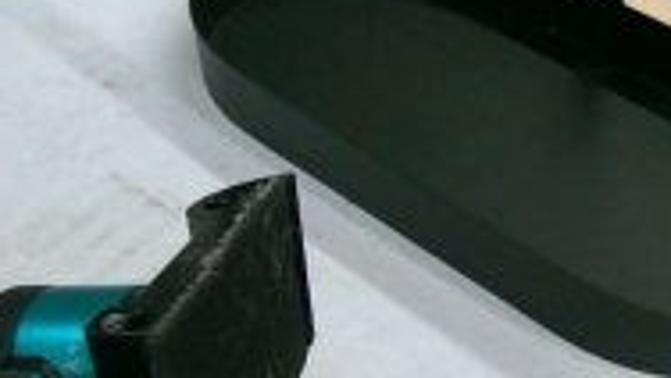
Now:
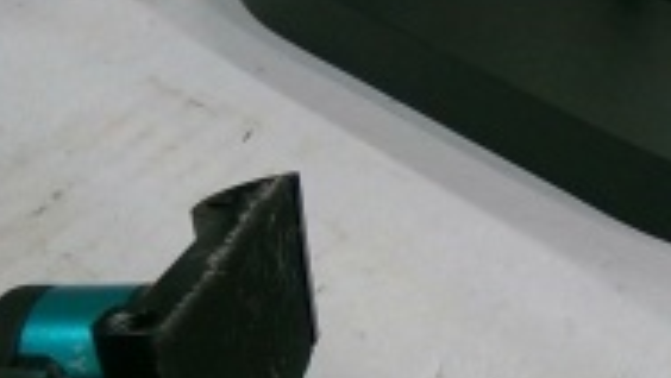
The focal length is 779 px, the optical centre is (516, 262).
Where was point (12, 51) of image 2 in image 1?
out of view
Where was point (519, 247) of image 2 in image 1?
[458, 362]
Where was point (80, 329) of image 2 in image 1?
on the gripper
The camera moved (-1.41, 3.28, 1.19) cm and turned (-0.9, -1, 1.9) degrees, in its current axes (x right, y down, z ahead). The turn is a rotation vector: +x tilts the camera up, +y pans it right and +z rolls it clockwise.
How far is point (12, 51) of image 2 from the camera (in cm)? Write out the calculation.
Same point in image 1: out of view, so can't triangulate
Depth ≈ 27.0 cm
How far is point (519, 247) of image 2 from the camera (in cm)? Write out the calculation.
Same point in image 1: (458, 362)
Lens distortion: small
Corrected for the turn = (458, 362) rotated by (0.9, 1, -1.9) degrees = (475, 351)
Disparity in y = 351 - 247 = 104 px
Pixels from centre = 351 - 262 = 89 px
Depth = (focal length · move down - pixels from centre · move ahead) / disparity = (779 · 3.28 - 89 · 1.19) / 104 = (2555.12 - 105.91) / 104 = 2449.21 / 104 = 23.6 cm
